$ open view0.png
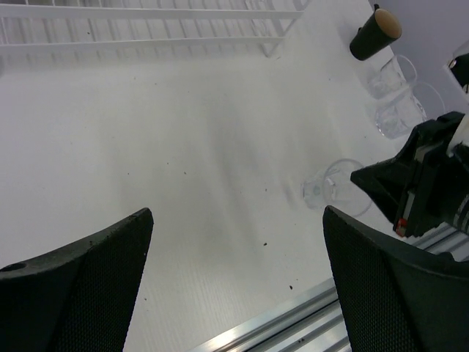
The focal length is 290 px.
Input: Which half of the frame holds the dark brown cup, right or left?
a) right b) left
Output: a) right
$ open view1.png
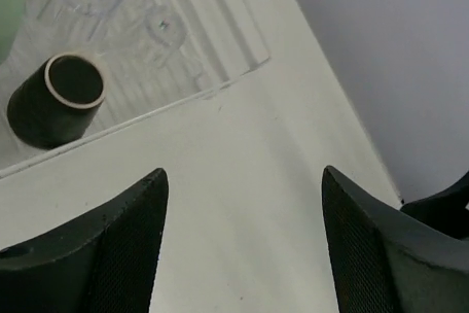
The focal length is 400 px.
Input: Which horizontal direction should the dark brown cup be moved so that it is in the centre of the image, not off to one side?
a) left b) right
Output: b) right
